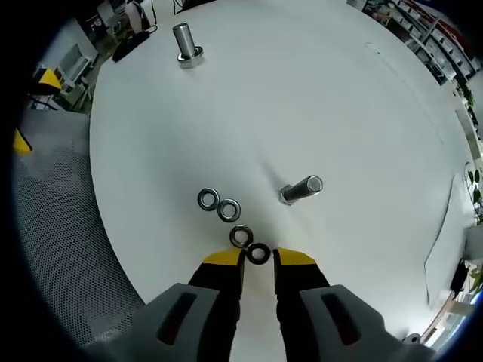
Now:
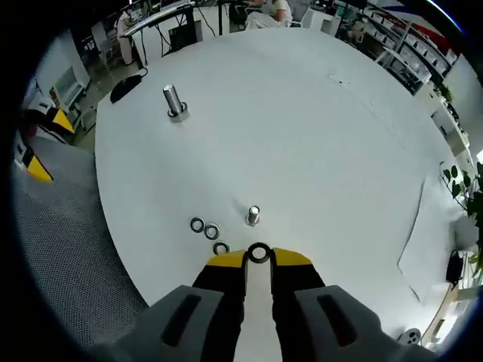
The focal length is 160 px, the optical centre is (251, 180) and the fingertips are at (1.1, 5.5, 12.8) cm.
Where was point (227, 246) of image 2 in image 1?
[250, 232]
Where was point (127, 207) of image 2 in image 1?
[119, 176]
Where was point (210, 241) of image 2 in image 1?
[226, 224]
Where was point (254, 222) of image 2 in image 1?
[291, 200]
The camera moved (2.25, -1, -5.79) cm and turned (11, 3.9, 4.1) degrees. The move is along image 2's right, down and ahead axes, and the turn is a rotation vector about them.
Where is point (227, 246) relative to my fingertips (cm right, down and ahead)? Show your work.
Same point in image 1: (250, 232)
Lens distortion: too large to triangulate
Depth ≈ 17.7 cm
Right of the camera ≈ -2.9 cm
Down from the camera ≈ 7.9 cm
From the fingertips = (right, down, depth) - fingertips = (-2.9, 7.9, 17.7) - (1.1, 5.5, 12.8) = (-4.0, 2.4, 4.9) cm
Between the fingers? no
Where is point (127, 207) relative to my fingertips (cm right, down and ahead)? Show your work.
Same point in image 1: (119, 176)
Lens distortion: significant, but it mostly cancels in the depth
Corrected for the turn = (119, 176) rotated by (-11, -3.9, -4.1) degrees = (98, 218)
Parallax in x = 98 - 127 = -29 px
Pixels from centre = 98 - 251 = -153 px
Depth = (focal length · move right - pixels from centre · move ahead) / parallax = (160 · 2.25 - (-153) · (-5.79)) / (-29) = (360 - 885.87) / (-29) = -525.87 / (-29) = 18.1 cm
Right of the camera ≈ -18.4 cm
Down from the camera ≈ 4.1 cm
From the fingertips = (right, down, depth) - fingertips = (-18.4, 4.1, 18.1) - (1.1, 5.5, 12.8) = (-19.5, -1.4, 5.3) cm
Between the fingers? no
